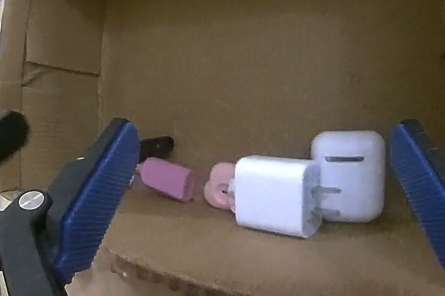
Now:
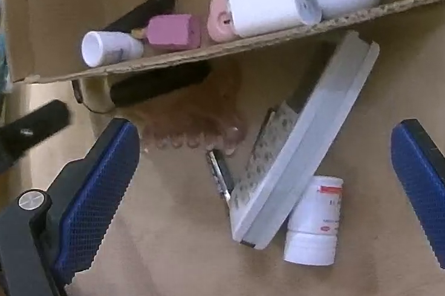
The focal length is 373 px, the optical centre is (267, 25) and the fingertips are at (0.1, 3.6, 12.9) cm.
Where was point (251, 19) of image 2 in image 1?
[255, 218]
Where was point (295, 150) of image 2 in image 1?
out of view
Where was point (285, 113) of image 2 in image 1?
out of view
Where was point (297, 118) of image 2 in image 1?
out of view
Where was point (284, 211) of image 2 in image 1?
out of view
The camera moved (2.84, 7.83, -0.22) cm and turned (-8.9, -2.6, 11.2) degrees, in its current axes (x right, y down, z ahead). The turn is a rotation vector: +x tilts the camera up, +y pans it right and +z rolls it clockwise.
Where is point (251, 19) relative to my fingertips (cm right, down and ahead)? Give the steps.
In image 1: (255, 218)
Lens distortion: too large to triangulate
Depth ~ 20.3 cm
Right of the camera = (x - centre x) * depth / focal length = (251 - 267) * 20.3 / 373 = -0.9 cm
Down from the camera = (y - centre y) * depth / focal length = (19 - 25) * 20.3 / 373 = -0.3 cm
From the fingertips = (right, down, depth) - fingertips = (-0.9, -0.3, 20.3) - (0.1, 3.6, 12.9) = (-1.0, -3.9, 7.4) cm
Is that point where the fingertips would close? no
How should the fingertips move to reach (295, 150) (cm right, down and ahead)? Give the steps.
In image 1: out of view, so can't triangulate
Depth ~ 17.0 cm
Right of the camera ~ 1.3 cm
Down from the camera ~ 5.9 cm
From the fingertips = (right, down, depth) - fingertips = (1.3, 5.9, 17.0) - (0.1, 3.6, 12.9) = (1.2, 2.3, 4.1) cm
Is that point where the fingertips would close? no
